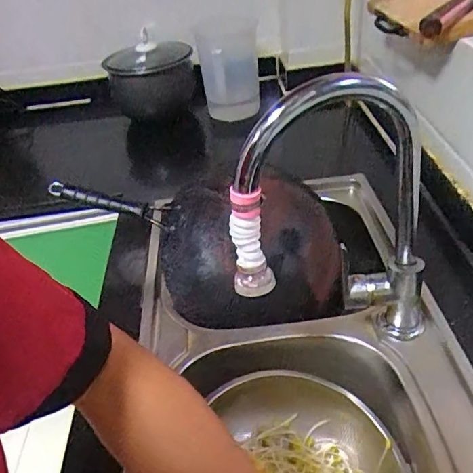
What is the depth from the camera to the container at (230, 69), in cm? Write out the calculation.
Edges: (225, 15), (229, 122)
Physical size parallel to the image plane ≈ 26.1 cm
Apparent size = √((229 − 225)² + (122 − 15)²) = 107 px
Focal length ≈ 470 px
Depth = focal length × physical size / apparent size = 470 × 26.1 / 107 = 114.6 cm
